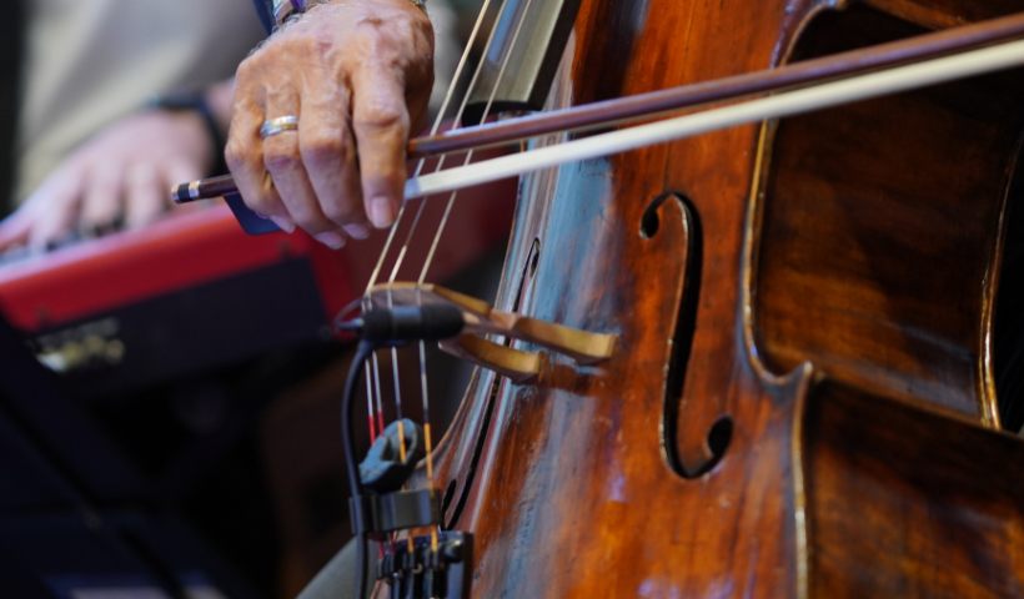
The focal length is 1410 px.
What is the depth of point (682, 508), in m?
0.64
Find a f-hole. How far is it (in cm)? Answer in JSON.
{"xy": [684, 333], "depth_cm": 69.3}
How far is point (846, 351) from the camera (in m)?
0.70
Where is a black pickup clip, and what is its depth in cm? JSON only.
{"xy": [396, 512], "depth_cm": 67.2}
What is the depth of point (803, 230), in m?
0.72
